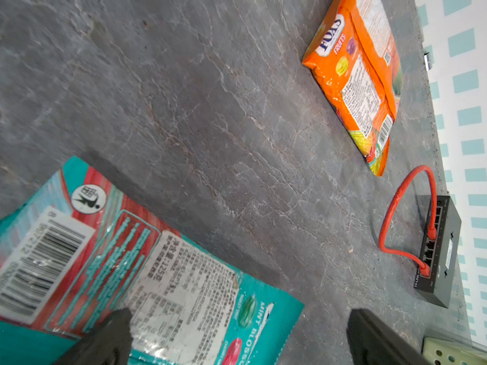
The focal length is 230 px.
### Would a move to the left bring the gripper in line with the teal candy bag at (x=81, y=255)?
yes

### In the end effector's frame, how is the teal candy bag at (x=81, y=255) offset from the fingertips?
left: 6.0 cm, up: 2.9 cm and forward: 0.6 cm

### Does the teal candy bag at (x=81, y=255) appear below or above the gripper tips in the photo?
above

